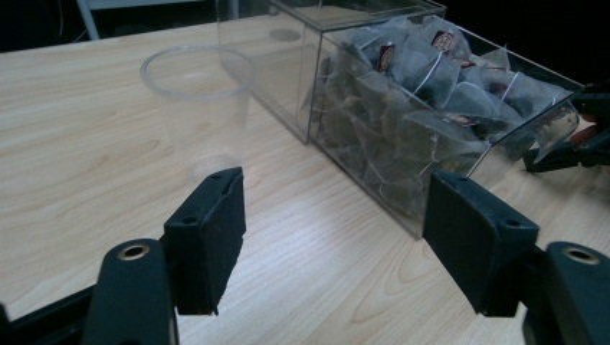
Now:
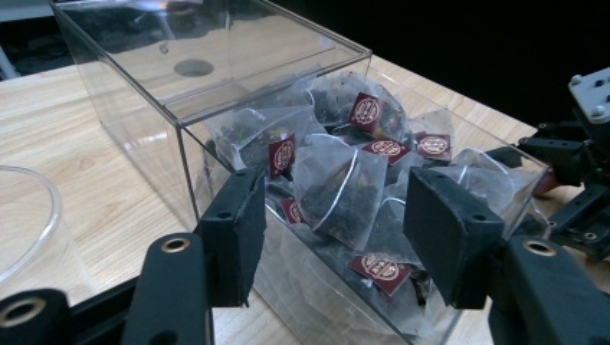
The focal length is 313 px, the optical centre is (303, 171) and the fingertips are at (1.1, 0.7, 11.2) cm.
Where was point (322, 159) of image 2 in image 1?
[415, 59]
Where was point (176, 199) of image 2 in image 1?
[286, 112]
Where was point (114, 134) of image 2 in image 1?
[233, 71]
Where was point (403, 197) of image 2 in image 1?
[474, 83]
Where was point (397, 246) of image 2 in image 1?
[468, 109]
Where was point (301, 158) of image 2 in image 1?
[399, 60]
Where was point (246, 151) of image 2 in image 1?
[365, 51]
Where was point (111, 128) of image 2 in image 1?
[231, 67]
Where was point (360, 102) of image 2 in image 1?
[438, 37]
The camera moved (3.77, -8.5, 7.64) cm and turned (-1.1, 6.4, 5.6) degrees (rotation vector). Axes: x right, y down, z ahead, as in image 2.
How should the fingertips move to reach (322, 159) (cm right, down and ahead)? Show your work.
In image 1: (415, 59)
Lens distortion: small
Corrected for the turn = (415, 59) rotated by (1.1, -6.4, -5.6) degrees = (366, 47)
Disparity in y = 47 - 159 = -112 px
Pixels from centre = 47 - 171 = -124 px
Depth = (focal length * move down - pixels from centre * move ahead) / disparity = (313 * (-8.5) - (-124) * 7.64) / (-112) = (-2660.5 - (-947.36)) / (-112) = -1713.14 / (-112) = 15.3 cm
Right of the camera = (x - centre x) * depth / focal length = (322 - 303) * 15.3 / 313 = 0.9 cm
Down from the camera = (y - centre y) * depth / focal length = (159 - 171) * 15.3 / 313 = -0.6 cm
Offset = (right, down, depth) - fingertips = (0.9, -0.6, 15.3) - (1.1, 0.7, 11.2) = (-0.2, -1.3, 4.1) cm
Between the fingers? no
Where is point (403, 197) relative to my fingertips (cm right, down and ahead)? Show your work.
In image 1: (474, 83)
Lens distortion: small
Corrected for the turn = (474, 83) rotated by (1.1, -6.4, -5.6) degrees = (423, 67)
Disparity in y = 67 - 197 = -130 px
Pixels from centre = 67 - 171 = -104 px
Depth = (focal length * move down - pixels from centre * move ahead) / disparity = (313 * (-8.5) - (-104) * 7.64) / (-130) = (-2660.5 - (-794.56)) / (-130) = -1865.94 / (-130) = 14.4 cm
Right of the camera = (x - centre x) * depth / focal length = (403 - 303) * 14.4 / 313 = 4.6 cm
Down from the camera = (y - centre y) * depth / focal length = (197 - 171) * 14.4 / 313 = 1.2 cm
Offset = (right, down, depth) - fingertips = (4.6, 1.2, 14.4) - (1.1, 0.7, 11.2) = (3.5, 0.5, 3.2) cm
Between the fingers? no
